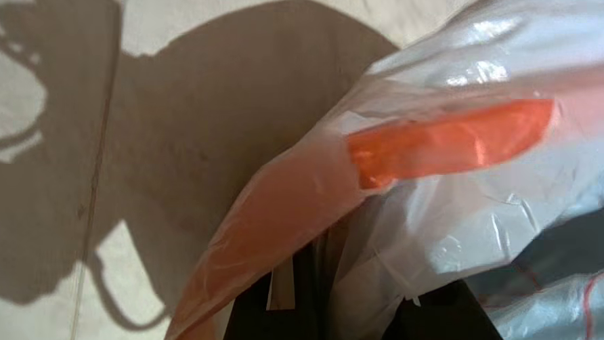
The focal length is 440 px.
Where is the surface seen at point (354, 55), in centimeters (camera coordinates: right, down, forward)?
(4.5, -10.0, 39.3)

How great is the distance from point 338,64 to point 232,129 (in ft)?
0.356

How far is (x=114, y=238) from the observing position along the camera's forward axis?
0.336m

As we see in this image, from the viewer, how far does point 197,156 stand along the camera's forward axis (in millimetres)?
352

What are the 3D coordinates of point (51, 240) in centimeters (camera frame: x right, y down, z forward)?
(-18.6, 5.3, 31.9)

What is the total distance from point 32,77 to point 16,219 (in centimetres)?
10.1

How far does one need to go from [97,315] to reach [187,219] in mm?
102

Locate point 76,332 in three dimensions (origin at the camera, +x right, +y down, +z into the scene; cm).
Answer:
(-17.7, 12.7, 33.3)

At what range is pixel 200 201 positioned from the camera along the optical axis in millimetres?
356

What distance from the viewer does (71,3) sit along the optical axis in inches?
12.22

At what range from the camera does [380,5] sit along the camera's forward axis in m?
0.399

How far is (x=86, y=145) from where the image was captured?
1.056ft

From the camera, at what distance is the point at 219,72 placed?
35.1 centimetres

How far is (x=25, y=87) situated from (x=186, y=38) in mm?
118

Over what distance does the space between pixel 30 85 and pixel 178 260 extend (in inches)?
6.54

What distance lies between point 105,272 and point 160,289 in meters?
0.045

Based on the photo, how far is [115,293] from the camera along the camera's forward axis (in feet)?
1.117

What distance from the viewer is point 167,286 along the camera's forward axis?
13.91 inches
